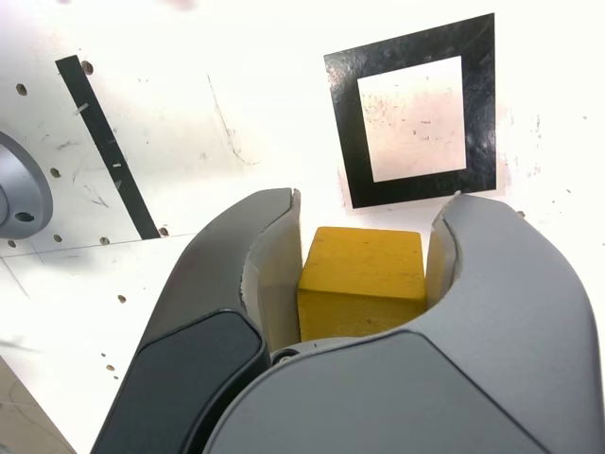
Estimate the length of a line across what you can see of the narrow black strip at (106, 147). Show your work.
Real span ≈ 14.9 cm
Edge pixels: (65, 58), (149, 237)
Span in pixels = √((149 - 65)² + (237 - 58)²) = 198 px
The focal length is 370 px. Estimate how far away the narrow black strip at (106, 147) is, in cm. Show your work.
Distance from the camera = focal length · real span / span in pixels = 370 · 14.9 / 198 = 27.8 cm
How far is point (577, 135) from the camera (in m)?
0.22
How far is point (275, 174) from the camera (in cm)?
27.3
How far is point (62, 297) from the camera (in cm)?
38.6
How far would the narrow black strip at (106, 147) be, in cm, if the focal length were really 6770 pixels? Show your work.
Distance from the camera = focal length · real span / span in pixels = 6770 · 14.9 / 198 = 509.5 cm
